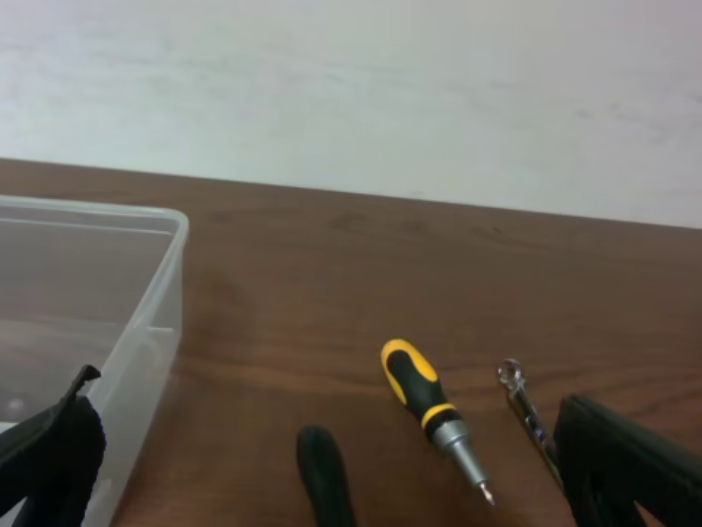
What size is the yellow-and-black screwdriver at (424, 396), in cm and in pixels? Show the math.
True size ~ 10.6 cm
Edge pixels: (386, 343), (487, 481)
Size in the image = sqrt((487 - 386)**2 + (481 - 343)**2) = 171 px
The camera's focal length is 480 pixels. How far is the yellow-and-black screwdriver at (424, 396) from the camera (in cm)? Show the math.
Distance from the camera = focal length * true size / size in the image = 480 * 10.6 / 171 = 29.8 cm
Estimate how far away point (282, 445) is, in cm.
28.6
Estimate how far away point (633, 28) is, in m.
0.503
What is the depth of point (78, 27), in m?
0.509
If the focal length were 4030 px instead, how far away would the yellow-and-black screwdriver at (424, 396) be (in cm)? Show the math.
Distance from the camera = focal length * true size / size in the image = 4030 * 10.6 / 171 = 249.8 cm
